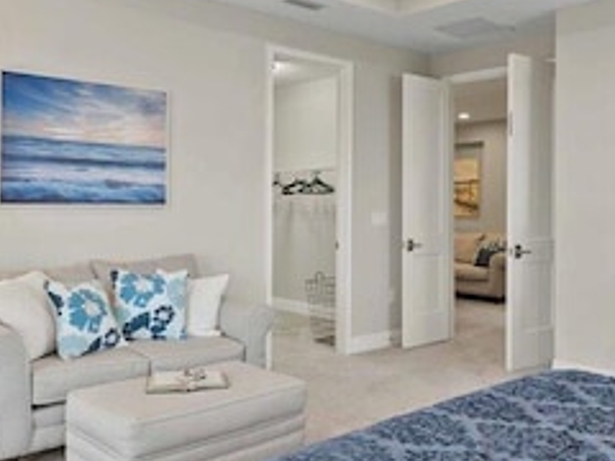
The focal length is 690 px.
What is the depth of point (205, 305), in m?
3.98
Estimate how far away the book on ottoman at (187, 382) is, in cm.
293.8
